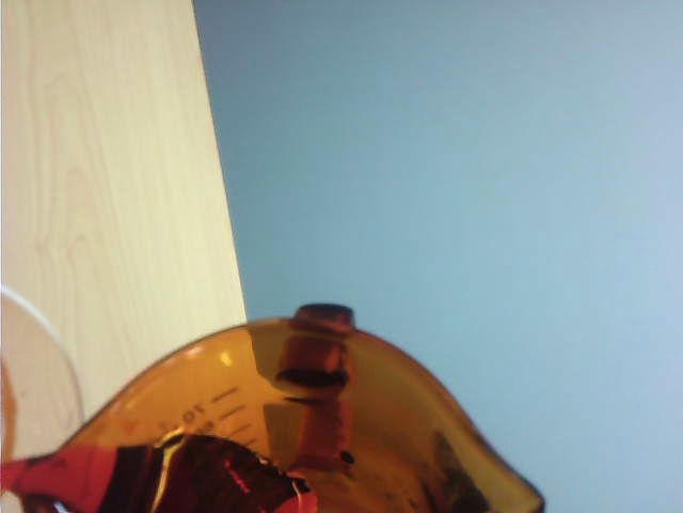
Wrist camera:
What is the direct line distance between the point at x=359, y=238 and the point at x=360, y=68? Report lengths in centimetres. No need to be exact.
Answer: Around 17 centimetres
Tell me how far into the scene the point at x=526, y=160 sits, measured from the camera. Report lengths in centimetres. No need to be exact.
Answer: Around 45 centimetres
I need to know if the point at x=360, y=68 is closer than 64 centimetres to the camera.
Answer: Yes
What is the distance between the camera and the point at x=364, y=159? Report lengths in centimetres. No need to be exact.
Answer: Around 49 centimetres
